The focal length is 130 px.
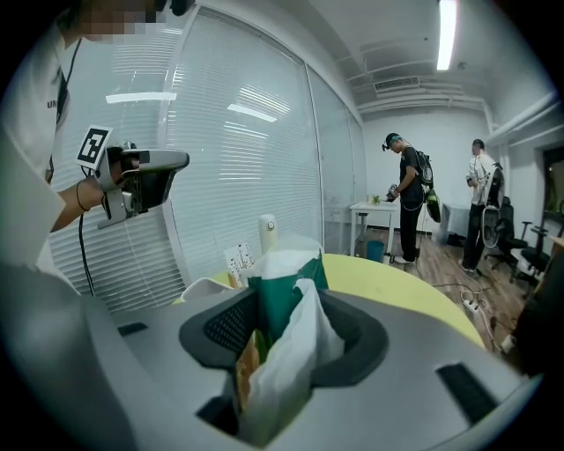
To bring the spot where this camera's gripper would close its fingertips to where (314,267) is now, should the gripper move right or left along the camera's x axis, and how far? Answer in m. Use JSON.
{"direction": "right", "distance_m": 0.035}

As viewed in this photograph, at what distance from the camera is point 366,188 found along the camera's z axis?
8.418 ft

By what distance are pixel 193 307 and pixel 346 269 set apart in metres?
0.491

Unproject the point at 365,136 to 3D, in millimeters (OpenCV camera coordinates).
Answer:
(1929, -2014, 2386)

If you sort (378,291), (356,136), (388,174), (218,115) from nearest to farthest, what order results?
(378,291)
(218,115)
(356,136)
(388,174)

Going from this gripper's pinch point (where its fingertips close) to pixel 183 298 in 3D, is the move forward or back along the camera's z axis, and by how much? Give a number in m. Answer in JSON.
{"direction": "forward", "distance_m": 0.117}

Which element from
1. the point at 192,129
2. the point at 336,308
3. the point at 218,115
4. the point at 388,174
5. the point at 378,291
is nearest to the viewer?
the point at 336,308

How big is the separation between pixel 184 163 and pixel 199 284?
0.270 meters

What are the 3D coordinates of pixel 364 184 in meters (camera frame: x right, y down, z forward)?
(1.731, -0.843, 2.408)

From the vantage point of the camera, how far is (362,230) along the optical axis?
2358 millimetres

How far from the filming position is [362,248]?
206.5 cm

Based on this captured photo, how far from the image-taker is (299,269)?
0.327 ft

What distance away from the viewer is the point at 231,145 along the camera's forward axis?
1.823 feet

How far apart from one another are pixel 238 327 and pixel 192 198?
54.0 centimetres

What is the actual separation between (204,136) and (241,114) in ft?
0.817

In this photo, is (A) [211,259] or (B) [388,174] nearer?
(A) [211,259]

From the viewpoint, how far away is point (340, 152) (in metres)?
1.437

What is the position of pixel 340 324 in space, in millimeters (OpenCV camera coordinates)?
(38, 64, 69)

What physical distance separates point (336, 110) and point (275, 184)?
5.181 feet

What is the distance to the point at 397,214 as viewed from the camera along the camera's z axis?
2330mm

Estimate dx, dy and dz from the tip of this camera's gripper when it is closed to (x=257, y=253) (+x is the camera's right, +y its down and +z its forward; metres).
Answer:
(-0.121, 0.104, 0.624)

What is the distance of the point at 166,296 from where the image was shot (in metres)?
0.405

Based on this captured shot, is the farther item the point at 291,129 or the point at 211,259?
the point at 291,129

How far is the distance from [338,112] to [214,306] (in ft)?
7.367

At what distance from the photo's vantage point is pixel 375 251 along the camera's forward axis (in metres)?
1.477

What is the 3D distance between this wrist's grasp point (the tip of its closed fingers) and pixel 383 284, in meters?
0.421
